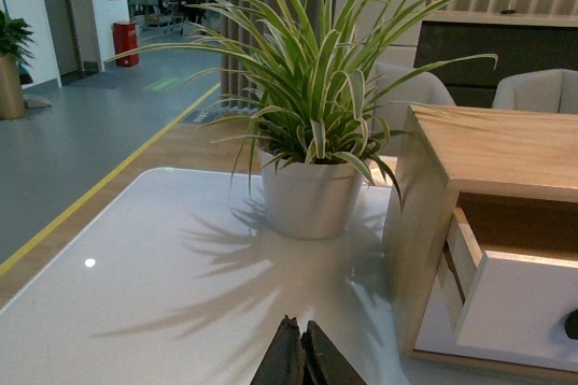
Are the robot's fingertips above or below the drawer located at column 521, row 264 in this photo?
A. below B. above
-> A.
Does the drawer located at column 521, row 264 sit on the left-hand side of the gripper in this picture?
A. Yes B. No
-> B.
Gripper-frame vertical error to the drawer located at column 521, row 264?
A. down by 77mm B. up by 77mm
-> A.
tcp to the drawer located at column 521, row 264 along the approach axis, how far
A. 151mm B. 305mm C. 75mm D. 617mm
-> A.
